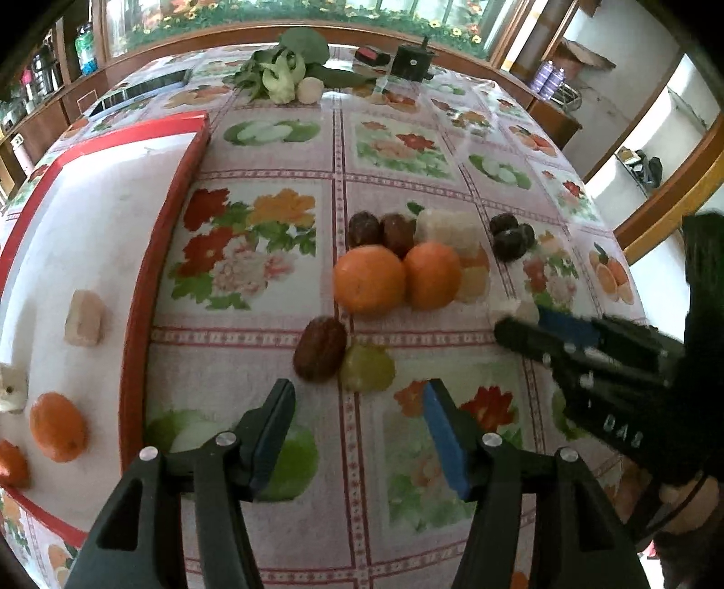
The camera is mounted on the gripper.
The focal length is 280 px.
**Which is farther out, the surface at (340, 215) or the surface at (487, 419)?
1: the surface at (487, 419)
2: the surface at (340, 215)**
2

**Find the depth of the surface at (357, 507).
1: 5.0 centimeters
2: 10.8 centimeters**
2

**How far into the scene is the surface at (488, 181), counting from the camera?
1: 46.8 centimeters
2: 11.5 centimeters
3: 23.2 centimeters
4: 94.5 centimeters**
3

